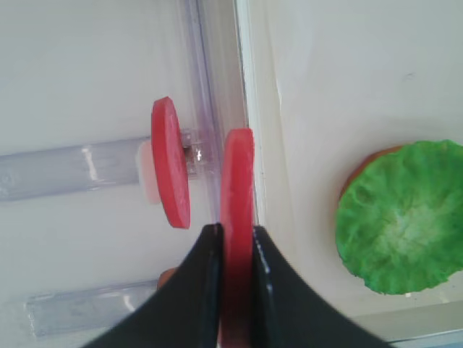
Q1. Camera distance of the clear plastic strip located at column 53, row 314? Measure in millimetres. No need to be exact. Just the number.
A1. 283

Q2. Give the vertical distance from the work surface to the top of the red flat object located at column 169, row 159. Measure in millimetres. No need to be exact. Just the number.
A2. 83

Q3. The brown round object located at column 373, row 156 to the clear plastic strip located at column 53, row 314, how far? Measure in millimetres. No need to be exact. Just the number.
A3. 275

